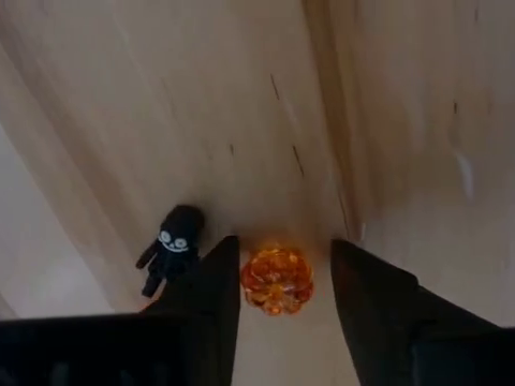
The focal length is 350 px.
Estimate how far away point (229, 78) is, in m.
0.09
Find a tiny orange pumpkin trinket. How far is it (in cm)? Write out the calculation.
Location: (277, 284)
Edges: (273, 247), (280, 313)
Span in pixels = √((280 - 273)² + (313 - 247)²) = 66 px
Actual span ≈ 2.0 cm
Depth = focal length · actual span / span in pixels = 350 · 2.0 / 66 = 10.6 cm
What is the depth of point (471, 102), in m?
0.08
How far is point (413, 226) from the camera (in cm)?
10.1
